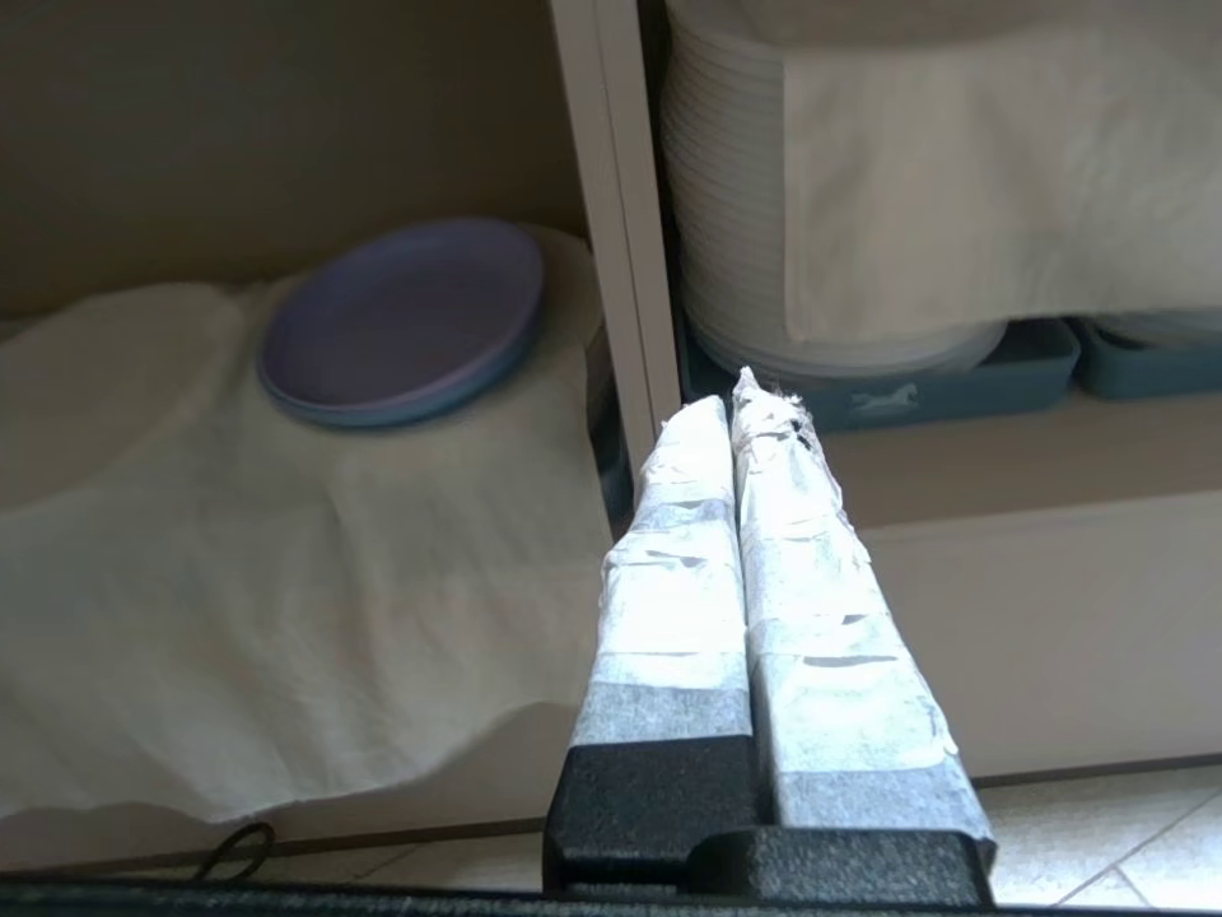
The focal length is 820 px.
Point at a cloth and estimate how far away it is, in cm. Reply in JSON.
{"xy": [209, 606], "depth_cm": 49.8}
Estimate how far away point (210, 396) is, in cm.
53.6
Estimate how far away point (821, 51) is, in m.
0.392
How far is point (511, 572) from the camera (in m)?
0.499
